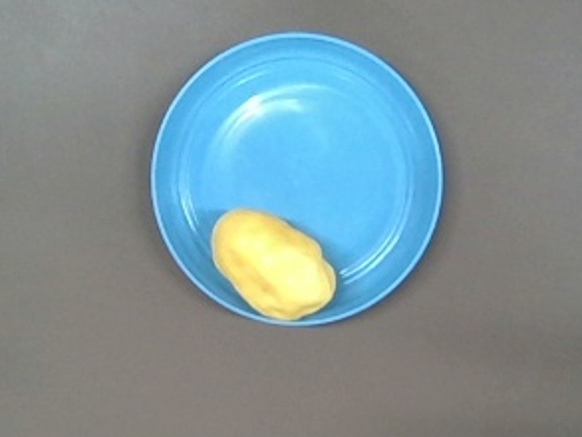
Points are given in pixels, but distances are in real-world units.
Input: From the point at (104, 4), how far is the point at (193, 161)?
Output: 5.0 inches
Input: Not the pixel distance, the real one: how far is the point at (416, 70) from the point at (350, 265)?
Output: 5.6 inches
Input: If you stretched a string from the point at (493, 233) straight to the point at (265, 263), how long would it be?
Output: 6.6 inches
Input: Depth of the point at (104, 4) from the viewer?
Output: 21.6 inches
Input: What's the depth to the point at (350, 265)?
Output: 21.4 inches
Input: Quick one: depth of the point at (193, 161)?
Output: 21.5 inches
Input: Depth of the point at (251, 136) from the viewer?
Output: 21.4 inches
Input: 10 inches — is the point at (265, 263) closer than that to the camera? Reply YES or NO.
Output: NO
